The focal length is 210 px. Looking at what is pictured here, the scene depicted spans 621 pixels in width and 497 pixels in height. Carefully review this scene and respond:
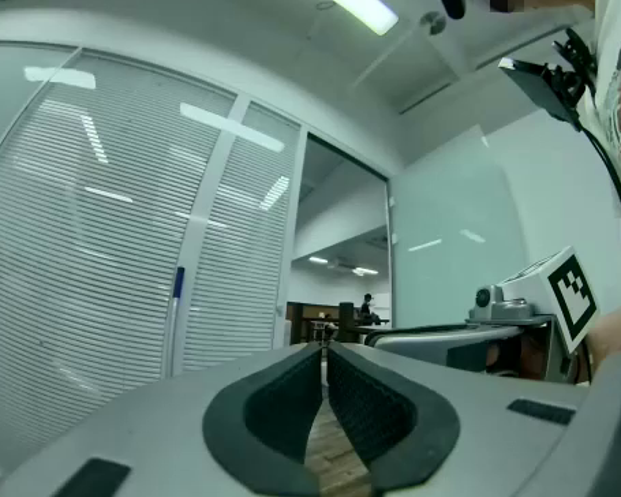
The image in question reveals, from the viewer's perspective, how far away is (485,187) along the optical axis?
1068mm

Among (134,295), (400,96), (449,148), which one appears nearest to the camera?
(134,295)

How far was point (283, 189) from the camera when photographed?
1.185 meters

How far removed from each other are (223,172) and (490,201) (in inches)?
64.07

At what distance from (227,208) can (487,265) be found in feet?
5.073

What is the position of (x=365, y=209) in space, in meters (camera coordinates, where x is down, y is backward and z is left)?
(-0.553, -2.818, -0.776)

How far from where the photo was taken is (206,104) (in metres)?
1.017

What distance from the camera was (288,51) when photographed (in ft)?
4.835

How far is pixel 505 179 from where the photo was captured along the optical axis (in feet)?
3.141

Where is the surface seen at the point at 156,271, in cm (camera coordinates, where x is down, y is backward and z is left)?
(10.1, -76.9, 66.3)

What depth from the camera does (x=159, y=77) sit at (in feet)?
2.836

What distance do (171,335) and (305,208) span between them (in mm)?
3819

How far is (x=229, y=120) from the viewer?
107.0cm

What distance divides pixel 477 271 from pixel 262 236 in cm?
131.2

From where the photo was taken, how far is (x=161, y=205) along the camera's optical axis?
2.703 ft

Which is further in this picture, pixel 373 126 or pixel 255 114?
pixel 373 126

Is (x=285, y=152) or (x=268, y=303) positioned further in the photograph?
(x=285, y=152)
